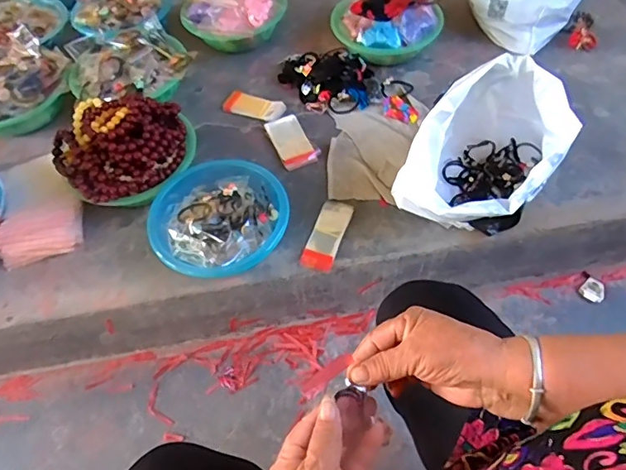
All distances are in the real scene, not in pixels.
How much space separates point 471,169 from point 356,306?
33.5cm

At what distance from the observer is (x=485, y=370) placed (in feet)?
1.16

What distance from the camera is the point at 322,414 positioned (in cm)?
37.5

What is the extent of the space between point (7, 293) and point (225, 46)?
0.69 metres

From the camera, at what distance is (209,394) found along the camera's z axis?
907 mm

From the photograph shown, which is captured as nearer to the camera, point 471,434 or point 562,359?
point 562,359

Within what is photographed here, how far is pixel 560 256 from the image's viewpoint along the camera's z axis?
92.5cm

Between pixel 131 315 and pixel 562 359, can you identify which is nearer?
pixel 562 359

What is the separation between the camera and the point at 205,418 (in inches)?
34.80

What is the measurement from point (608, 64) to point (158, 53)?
39.04 inches

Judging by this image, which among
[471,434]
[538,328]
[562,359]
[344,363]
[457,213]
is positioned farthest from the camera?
[538,328]

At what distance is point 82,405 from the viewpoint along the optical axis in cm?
92.0

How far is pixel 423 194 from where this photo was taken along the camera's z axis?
775 mm

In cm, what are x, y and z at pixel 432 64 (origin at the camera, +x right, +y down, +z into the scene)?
(27.7, -39.4, 112.1)

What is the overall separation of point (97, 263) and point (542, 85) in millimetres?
794

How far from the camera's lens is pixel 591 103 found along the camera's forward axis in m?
0.99

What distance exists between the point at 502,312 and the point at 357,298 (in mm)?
297

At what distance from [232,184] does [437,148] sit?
34.1cm

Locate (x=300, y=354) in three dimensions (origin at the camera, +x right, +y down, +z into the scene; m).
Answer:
(-0.023, 0.227, 0.933)

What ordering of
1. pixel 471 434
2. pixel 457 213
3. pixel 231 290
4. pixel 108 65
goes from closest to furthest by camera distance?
1. pixel 471 434
2. pixel 457 213
3. pixel 231 290
4. pixel 108 65

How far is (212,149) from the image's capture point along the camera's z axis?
0.98 meters

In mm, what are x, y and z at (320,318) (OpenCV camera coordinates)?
(15, 164, 965)

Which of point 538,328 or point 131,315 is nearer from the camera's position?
point 131,315
